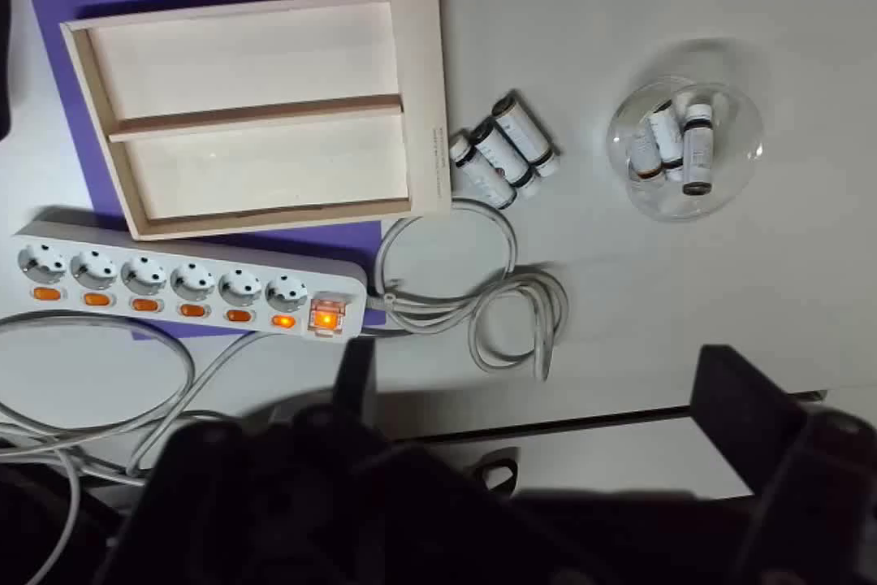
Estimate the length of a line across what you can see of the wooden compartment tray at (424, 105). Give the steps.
Physical size: about 28.6 cm
Edge pixels: (97, 131), (445, 100)
Size in the image = sqrt((445 - 97)^2 + (131 - 100)^2) = 349 px
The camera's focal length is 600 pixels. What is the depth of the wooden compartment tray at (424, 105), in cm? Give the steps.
Depth = focal length * physical size / size in the image = 600 * 28.6 / 349 = 49.2 cm
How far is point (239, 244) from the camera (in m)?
0.565
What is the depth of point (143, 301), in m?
0.555
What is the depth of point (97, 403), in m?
0.640
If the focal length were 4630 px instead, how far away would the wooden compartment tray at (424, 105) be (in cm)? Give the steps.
Depth = focal length * physical size / size in the image = 4630 * 28.6 / 349 = 379.4 cm
